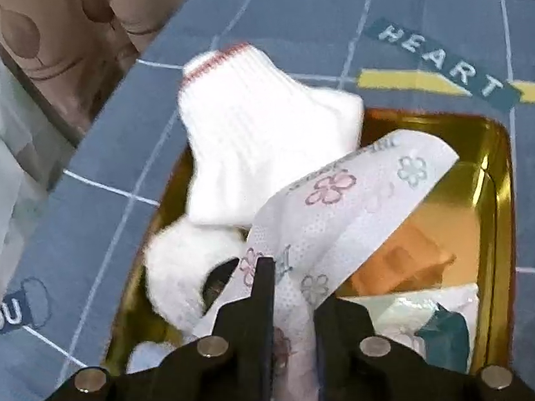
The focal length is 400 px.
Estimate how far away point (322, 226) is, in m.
0.12
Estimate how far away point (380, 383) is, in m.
0.07
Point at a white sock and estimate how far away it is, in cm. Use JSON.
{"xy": [261, 129], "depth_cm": 18.8}
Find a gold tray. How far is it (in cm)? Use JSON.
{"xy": [468, 214], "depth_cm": 20.4}
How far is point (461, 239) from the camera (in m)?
0.20
